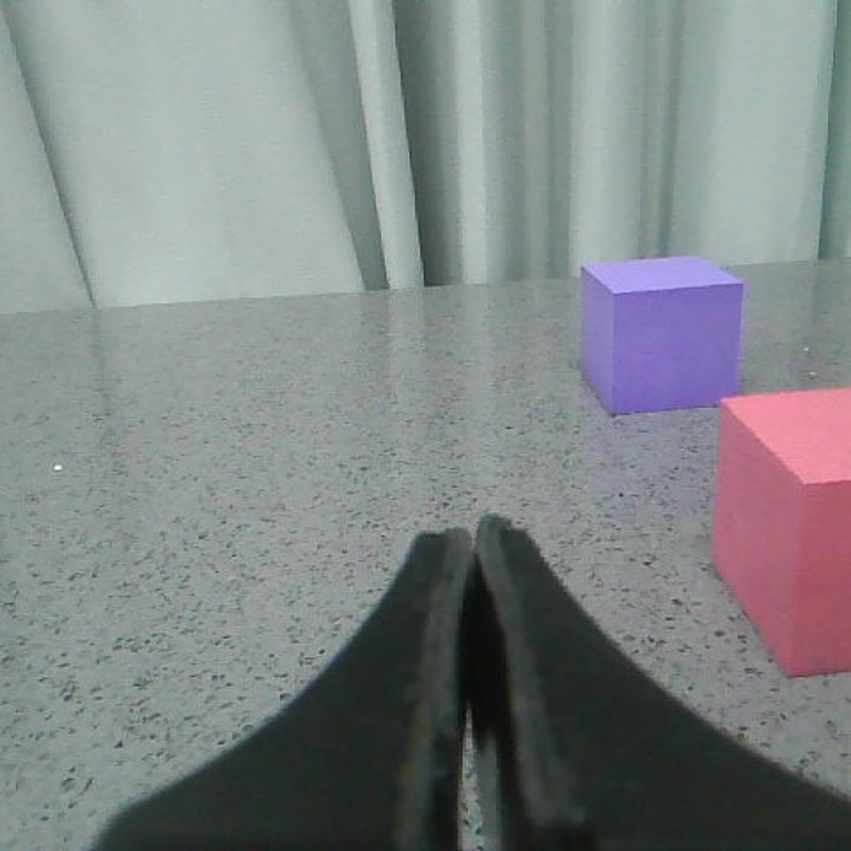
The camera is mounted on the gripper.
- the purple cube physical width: 3.0 inches.
